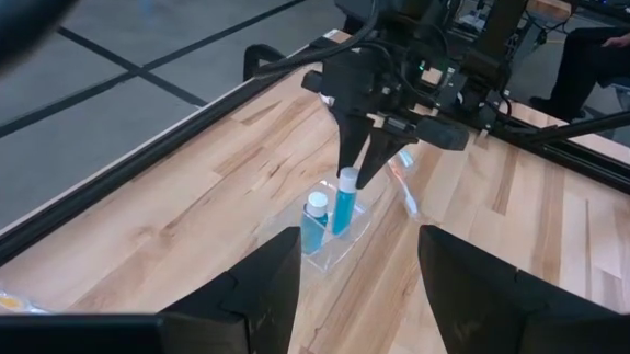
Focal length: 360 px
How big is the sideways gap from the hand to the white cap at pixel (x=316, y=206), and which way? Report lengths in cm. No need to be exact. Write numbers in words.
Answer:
Left by three centimetres.
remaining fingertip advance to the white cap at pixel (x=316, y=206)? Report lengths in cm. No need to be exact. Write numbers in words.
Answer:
Twenty-six centimetres.
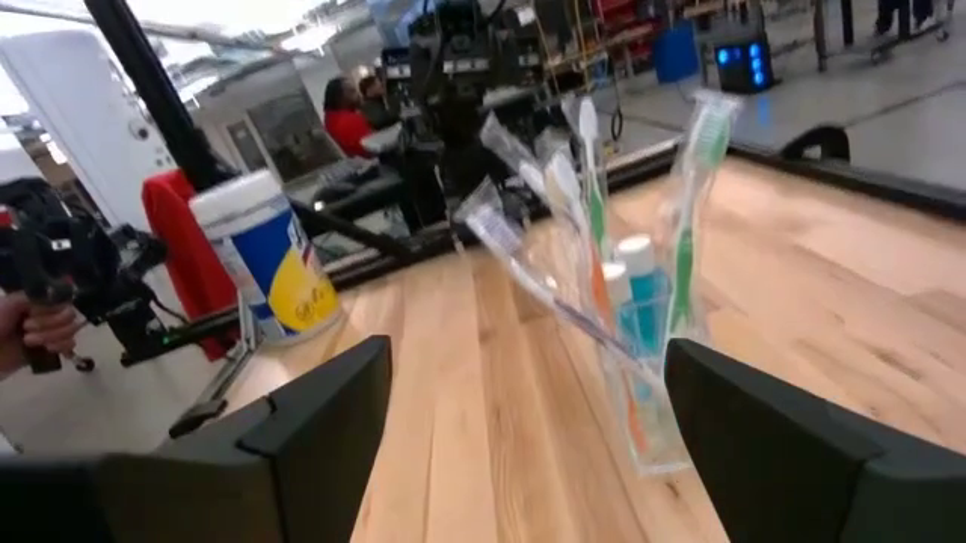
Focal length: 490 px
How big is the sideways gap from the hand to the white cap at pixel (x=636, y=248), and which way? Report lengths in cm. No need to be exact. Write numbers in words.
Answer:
Right by nine centimetres.
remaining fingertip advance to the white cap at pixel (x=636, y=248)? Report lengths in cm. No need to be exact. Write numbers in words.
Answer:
Twenty-two centimetres.
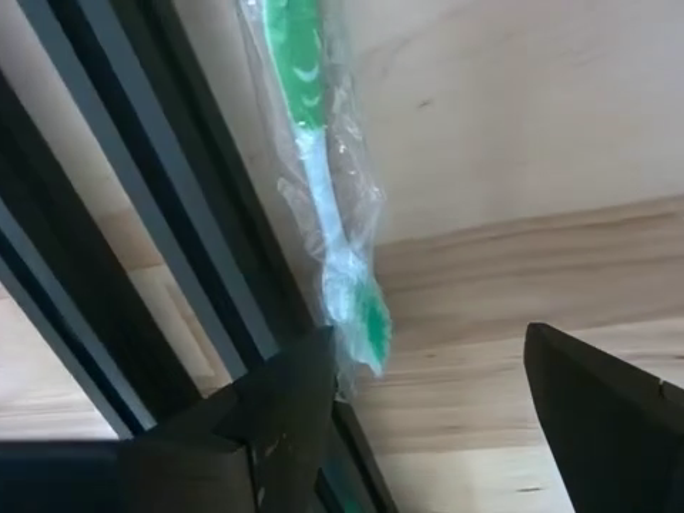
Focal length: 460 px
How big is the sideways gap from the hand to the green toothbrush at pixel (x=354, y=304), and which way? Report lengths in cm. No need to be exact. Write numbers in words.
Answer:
Left by two centimetres.
